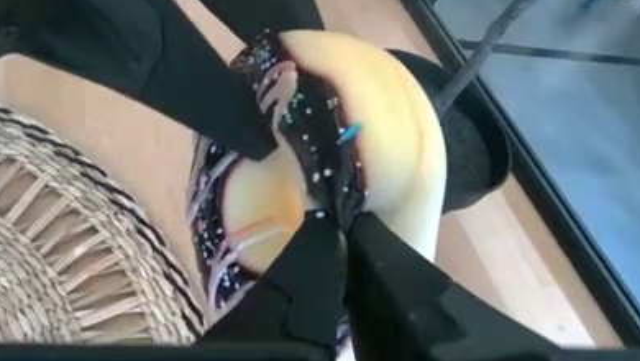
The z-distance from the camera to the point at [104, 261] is 29.3 cm.
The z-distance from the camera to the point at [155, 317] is 28.9 cm.
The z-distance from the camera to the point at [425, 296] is 7.3 cm.
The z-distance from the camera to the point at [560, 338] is 43.4 cm.
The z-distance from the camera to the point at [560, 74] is 316.5 cm.
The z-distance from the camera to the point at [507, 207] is 50.8 cm.
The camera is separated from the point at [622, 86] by 342.1 cm.
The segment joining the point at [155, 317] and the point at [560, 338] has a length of 31.7 cm.
